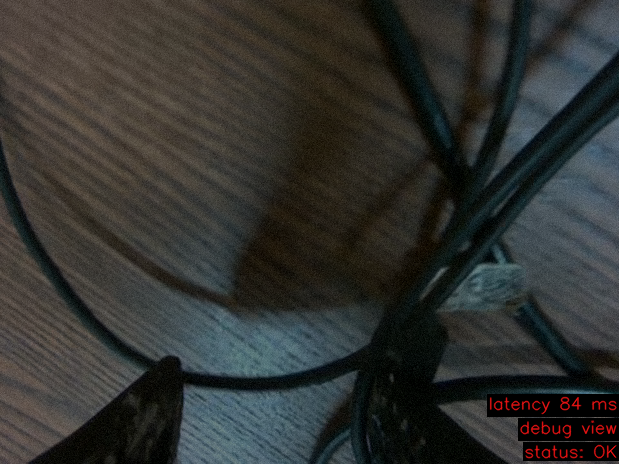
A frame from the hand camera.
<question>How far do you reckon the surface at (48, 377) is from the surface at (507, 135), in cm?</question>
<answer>14.8 centimetres.</answer>
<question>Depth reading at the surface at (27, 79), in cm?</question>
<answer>10.2 centimetres.</answer>
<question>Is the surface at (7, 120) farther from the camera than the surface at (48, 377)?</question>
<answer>Nope.</answer>
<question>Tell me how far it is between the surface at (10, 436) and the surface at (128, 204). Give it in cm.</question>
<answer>10.6 centimetres.</answer>
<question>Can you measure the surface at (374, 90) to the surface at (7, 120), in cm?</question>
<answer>9.6 centimetres.</answer>
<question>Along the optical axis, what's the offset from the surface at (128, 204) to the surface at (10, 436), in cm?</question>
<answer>3.5 centimetres.</answer>
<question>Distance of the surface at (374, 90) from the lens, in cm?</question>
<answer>8.9 centimetres.</answer>
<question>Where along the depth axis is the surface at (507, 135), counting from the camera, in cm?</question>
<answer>8.7 centimetres.</answer>
